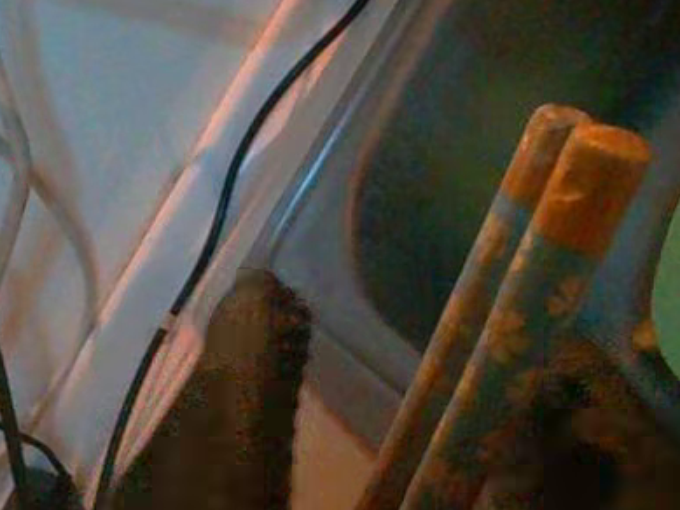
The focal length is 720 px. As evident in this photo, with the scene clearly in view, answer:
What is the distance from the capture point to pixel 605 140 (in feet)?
0.223

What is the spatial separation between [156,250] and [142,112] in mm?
80

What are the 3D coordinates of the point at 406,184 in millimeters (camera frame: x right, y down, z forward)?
(32, -33, 338)

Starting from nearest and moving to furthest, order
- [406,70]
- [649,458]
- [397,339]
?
[649,458] → [397,339] → [406,70]

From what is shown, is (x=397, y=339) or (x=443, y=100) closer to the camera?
(x=397, y=339)

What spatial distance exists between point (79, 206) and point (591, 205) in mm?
371

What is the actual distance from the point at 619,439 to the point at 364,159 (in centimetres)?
27.4

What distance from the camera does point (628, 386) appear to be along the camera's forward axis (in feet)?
0.256

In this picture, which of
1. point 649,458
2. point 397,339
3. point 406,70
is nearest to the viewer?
point 649,458

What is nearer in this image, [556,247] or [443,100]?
[556,247]

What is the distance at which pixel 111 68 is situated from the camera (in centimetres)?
38.7

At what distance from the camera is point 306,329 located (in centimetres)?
9.2

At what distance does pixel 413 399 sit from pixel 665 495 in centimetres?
3.9

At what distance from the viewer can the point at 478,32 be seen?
1.155ft

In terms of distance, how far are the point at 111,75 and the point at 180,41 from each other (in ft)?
0.144

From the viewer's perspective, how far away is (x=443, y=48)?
0.347 m

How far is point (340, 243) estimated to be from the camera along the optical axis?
0.313 m

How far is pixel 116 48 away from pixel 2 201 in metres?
0.104

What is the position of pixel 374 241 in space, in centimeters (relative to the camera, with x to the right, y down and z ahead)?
(1.6, -0.6, 31.3)

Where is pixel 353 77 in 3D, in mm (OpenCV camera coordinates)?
(8, -92, 371)

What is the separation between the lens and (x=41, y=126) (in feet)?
1.242

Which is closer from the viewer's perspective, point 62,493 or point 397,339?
point 397,339

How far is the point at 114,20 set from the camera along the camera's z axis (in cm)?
38.1
